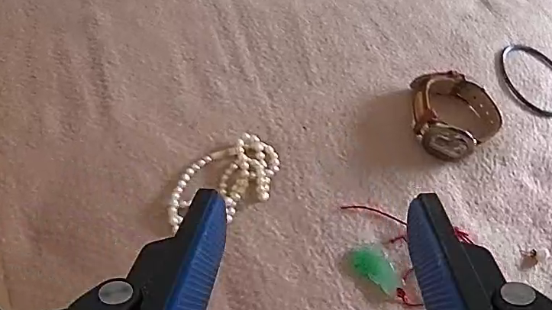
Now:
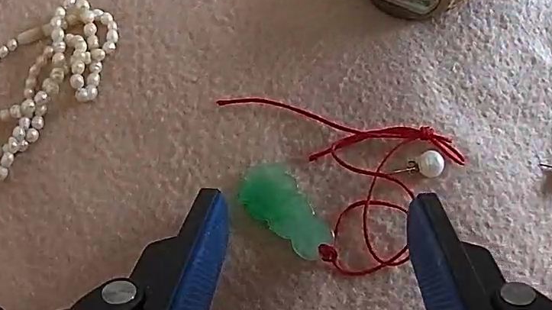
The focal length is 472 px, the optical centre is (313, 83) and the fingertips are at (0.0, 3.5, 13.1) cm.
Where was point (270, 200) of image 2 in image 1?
[370, 263]
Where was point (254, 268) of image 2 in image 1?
[361, 299]
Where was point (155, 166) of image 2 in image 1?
[306, 241]
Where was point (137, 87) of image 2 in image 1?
[292, 194]
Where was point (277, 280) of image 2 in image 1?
[371, 307]
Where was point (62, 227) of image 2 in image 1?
[250, 272]
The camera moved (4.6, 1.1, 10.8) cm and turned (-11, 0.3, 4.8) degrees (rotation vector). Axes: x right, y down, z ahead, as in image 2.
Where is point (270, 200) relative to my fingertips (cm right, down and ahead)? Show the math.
Same point in image 1: (370, 263)
Lens distortion: too large to triangulate
Depth ≈ 13.1 cm
Right of the camera = (x - centre x) * depth / focal length = (270 - 313) * 13.1 / 472 = -1.2 cm
Down from the camera = (y - centre y) * depth / focal length = (200 - 83) * 13.1 / 472 = 3.2 cm
Offset = (right, down, depth) - fingertips = (-1.2, 3.2, 13.1) - (0.0, 3.5, 13.1) = (-1.2, -0.3, 0.0) cm
Between the fingers? yes
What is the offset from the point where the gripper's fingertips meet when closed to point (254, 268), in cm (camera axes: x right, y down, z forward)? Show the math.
Same point in image 1: (361, 299)
Lens distortion: too large to triangulate
Depth ≈ 12.2 cm
Right of the camera ≈ -1.6 cm
Down from the camera ≈ 5.1 cm
Offset = (right, down, depth) - fingertips = (-1.6, 5.1, 12.2) - (0.0, 3.5, 13.1) = (-1.6, 1.6, -0.9) cm
Between the fingers? maybe
